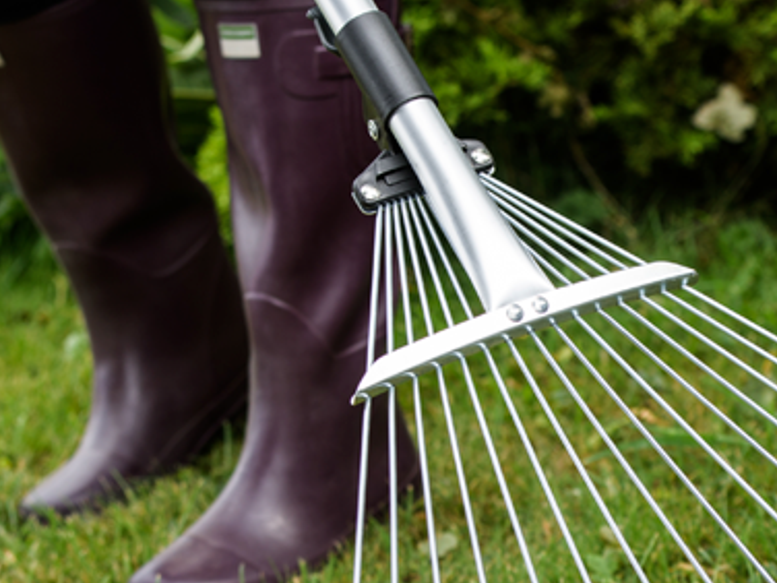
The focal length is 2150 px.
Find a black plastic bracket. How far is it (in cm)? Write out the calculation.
Position in the image: (403, 178)
Endpoints: (352, 191), (490, 151)
Apparent size = sqrt((490 - 352)**2 + (191 - 151)**2) = 144 px
Physical size ~ 6.9 cm
Depth = focal length * physical size / apparent size = 2150 * 6.9 / 144 = 103.0 cm
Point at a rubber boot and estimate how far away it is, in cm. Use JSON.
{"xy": [288, 317], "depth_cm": 124.0}
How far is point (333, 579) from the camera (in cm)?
124.3
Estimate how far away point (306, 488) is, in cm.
126.4
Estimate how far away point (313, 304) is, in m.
1.241
